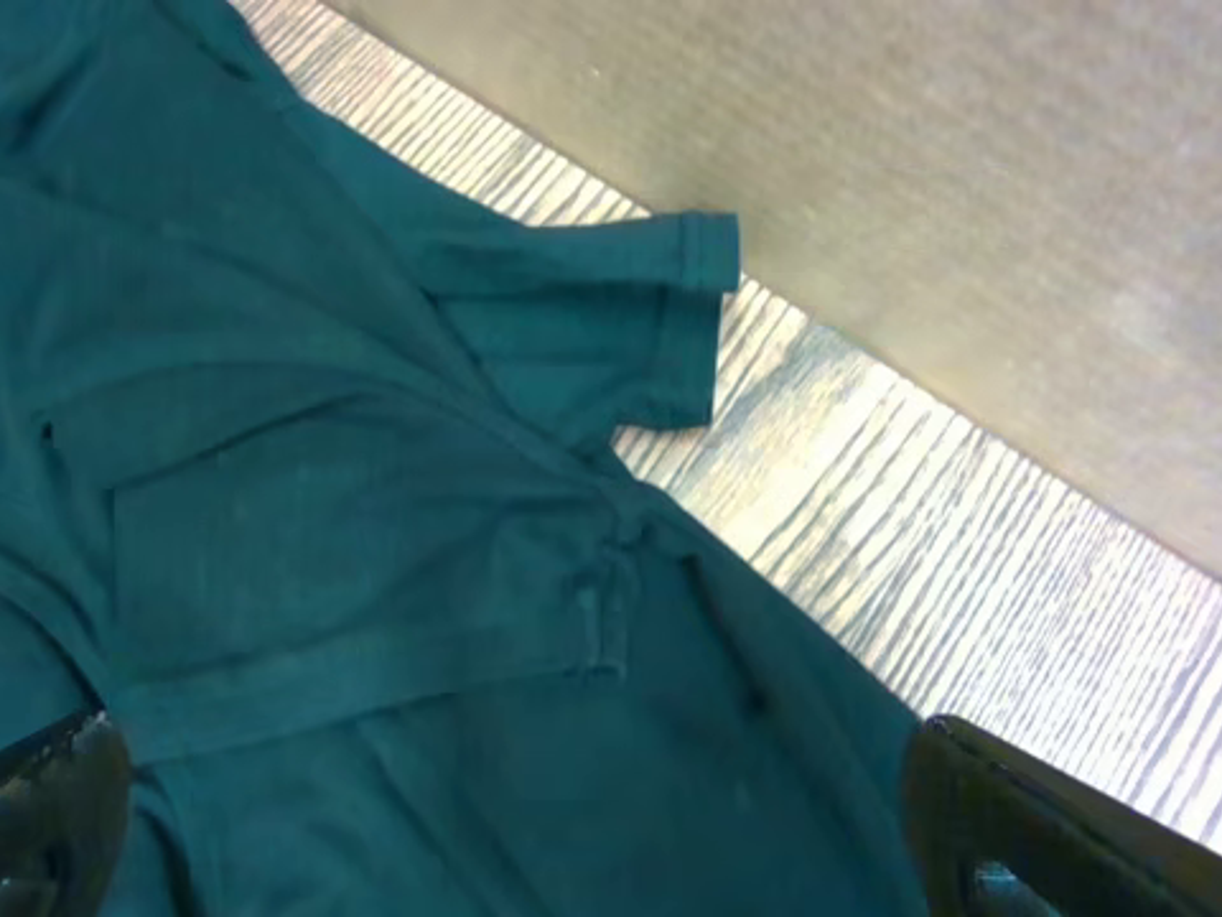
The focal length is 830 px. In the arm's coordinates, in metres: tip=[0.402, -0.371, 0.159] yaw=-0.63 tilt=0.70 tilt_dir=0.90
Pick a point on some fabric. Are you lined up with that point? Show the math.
Fabric: at (210, 390)
Where the gripper would land if lowered straight down: (496, 716)
Offset right in the image ≈ -0.090 m
Offset up in the image ≈ 0.096 m
Image right, in the arm's axes = (cos(yaw), sin(yaw)) = (cos(-0.63), sin(-0.63)) = (0.808, -0.589)
Image up, in the arm's axes = (-sin(yaw), cos(yaw)) = (0.589, 0.808)
Move = offset right × image right + offset up × image up = -0.090 × (0.808, -0.589) + 0.096 × (0.589, 0.808) = (-0.016, 0.131) m
Target = tip + move = (0.402, -0.371) + (-0.016, 0.131) = (0.386, -0.240) m
Length of the move = √((-0.016)² + 0.131²) = 0.132 m
Lined up (within 0.02 m)? 0.132 ≥ 0.02, so no
